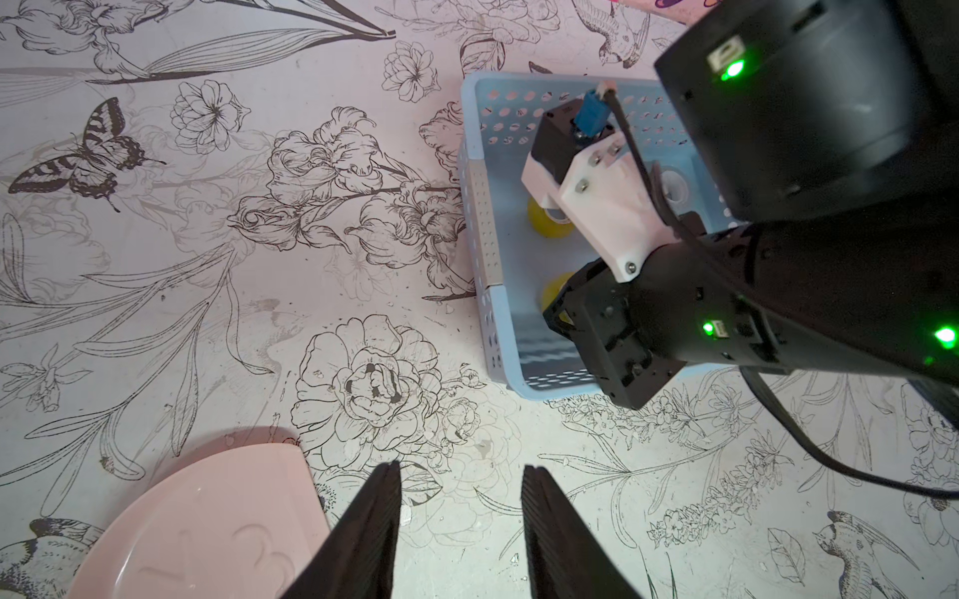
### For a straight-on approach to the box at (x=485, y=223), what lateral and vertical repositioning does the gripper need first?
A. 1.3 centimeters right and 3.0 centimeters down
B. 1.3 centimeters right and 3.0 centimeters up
B

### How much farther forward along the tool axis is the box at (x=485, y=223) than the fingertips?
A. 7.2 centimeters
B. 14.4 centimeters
B

